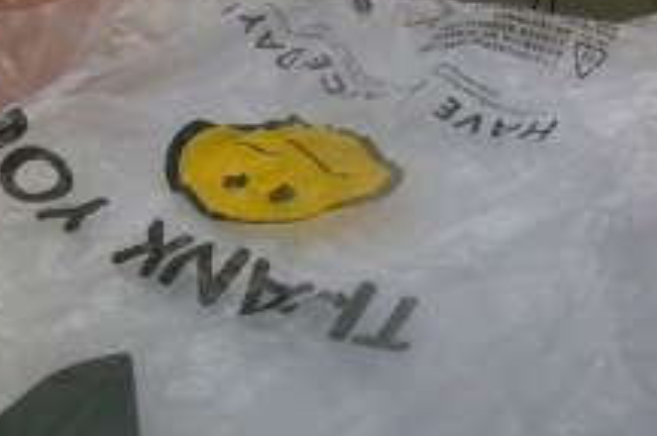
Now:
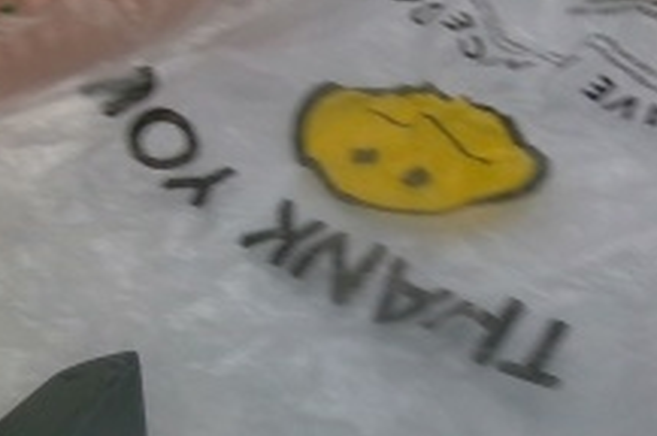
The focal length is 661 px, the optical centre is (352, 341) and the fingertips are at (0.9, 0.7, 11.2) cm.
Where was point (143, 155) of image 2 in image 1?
[16, 191]
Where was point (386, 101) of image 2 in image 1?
[255, 134]
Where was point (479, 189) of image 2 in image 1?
[338, 197]
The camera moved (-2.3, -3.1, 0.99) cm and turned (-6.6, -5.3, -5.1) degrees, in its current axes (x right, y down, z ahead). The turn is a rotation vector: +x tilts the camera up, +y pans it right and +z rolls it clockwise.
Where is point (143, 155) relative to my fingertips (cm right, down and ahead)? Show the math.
Same point in image 1: (16, 191)
Lens distortion: small
With the camera's turn undone = (16, 191) rotated by (6.6, 5.3, 5.1) degrees = (97, 90)
Shift in y = 90 - 155 = -65 px
Pixels from centre = 90 - 341 = -251 px
Depth = (focal length * move down - pixels from centre * move ahead) / shift = (661 * (-3.1) - (-251) * 0.99) / (-65) = (-2049.1 - (-248.49)) / (-65) = -1800.61 / (-65) = 27.7 cm
Right of the camera = (x - centre x) * depth / focal length = (143 - 352) * 27.7 / 661 = -8.8 cm
Down from the camera = (y - centre y) * depth / focal length = (155 - 341) * 27.7 / 661 = -7.8 cm
From the fingertips = (right, down, depth) - fingertips = (-8.8, -7.8, 27.7) - (0.9, 0.7, 11.2) = (-9.7, -8.5, 16.5) cm
Between the fingers? no
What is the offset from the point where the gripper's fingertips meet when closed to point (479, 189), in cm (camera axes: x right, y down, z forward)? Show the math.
Same point in image 1: (338, 197)
Lens distortion: small
With the camera's turn undone = (338, 197) rotated by (6.6, 5.3, 5.1) degrees = (417, 116)
Shift in y = 116 - 189 = -73 px
Pixels from centre = 116 - 341 = -225 px
Depth = (focal length * move down - pixels from centre * move ahead) / shift = (661 * (-3.1) - (-225) * 0.99) / (-73) = (-2049.1 - (-222.75)) / (-73) = -1826.35 / (-73) = 25.0 cm
Right of the camera = (x - centre x) * depth / focal length = (479 - 352) * 25.0 / 661 = 4.8 cm
Down from the camera = (y - centre y) * depth / focal length = (189 - 341) * 25.0 / 661 = -5.7 cm
From the fingertips = (right, down, depth) - fingertips = (4.8, -5.7, 25.0) - (0.9, 0.7, 11.2) = (3.9, -6.4, 13.8) cm
Between the fingers? no
